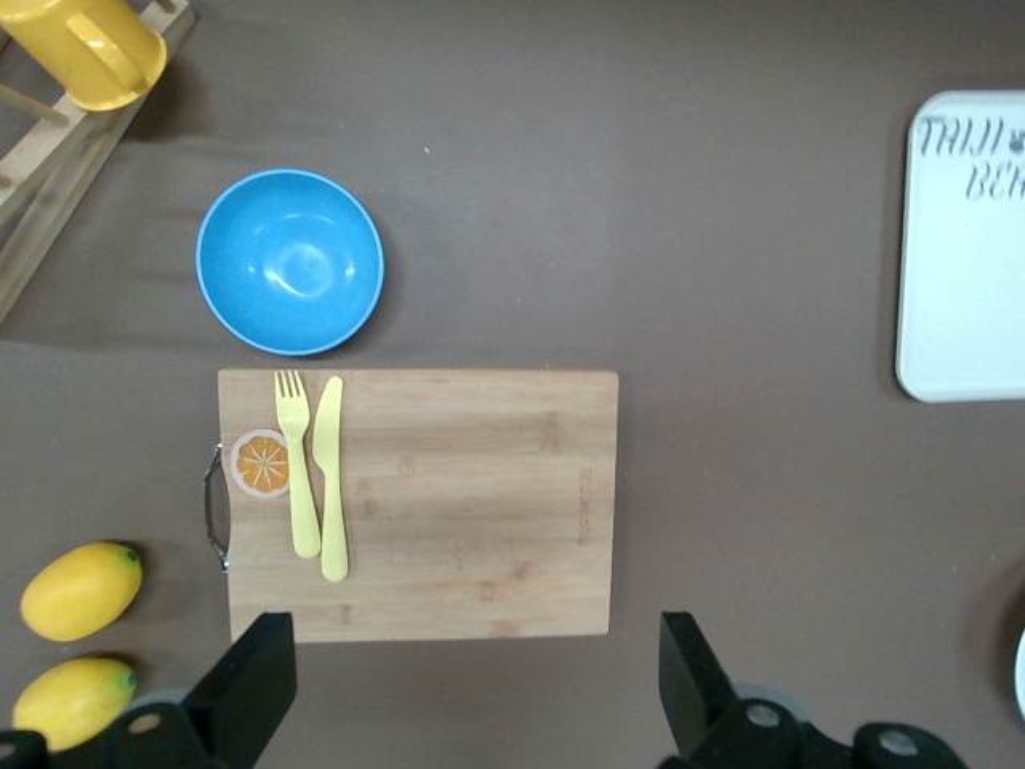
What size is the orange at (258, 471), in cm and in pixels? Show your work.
Real size ≈ 5.6 cm
Edge pixels: (258, 428), (258, 495)
Size in the image = 495 − 428 = 67 px
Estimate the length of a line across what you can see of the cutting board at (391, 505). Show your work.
Real size ≈ 32.1 cm
Edge pixels: (231, 504), (612, 507)
Size in the image = √((612 − 231)² + (507 − 504)²) = 381 px
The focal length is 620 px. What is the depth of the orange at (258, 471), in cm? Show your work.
Distance from the camera = focal length × real size / size in the image = 620 × 5.6 / 67 = 51.8 cm
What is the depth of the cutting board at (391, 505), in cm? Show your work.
Distance from the camera = focal length × real size / size in the image = 620 × 32.1 / 381 = 52.2 cm
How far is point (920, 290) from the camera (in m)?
0.551
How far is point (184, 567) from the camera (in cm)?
52.8
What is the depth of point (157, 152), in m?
0.484
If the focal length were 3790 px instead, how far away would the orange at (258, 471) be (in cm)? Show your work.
Distance from the camera = focal length × real size / size in the image = 3790 × 5.6 / 67 = 316.8 cm
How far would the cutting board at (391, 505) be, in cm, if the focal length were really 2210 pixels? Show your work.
Distance from the camera = focal length × real size / size in the image = 2210 × 32.1 / 381 = 186.2 cm
